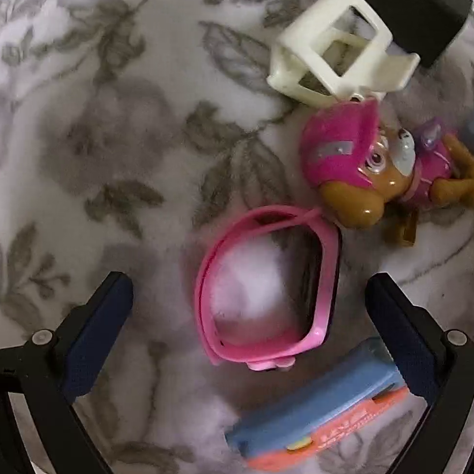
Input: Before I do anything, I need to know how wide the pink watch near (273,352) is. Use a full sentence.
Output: The pink watch near (273,352) is approximately 48 mm in width.
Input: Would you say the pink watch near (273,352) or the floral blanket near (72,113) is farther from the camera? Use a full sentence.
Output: Of the two, the pink watch near (273,352) and the floral blanket near (72,113), the farther is the floral blanket.
